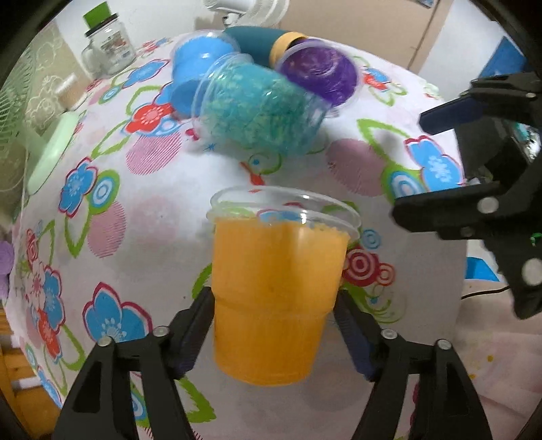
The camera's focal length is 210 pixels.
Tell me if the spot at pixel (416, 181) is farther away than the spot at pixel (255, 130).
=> yes
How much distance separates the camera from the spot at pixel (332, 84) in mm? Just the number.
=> 156
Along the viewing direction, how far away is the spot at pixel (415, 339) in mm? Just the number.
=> 122
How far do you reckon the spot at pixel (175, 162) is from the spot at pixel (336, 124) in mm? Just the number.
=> 153
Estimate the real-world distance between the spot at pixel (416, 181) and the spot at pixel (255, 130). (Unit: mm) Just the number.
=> 151
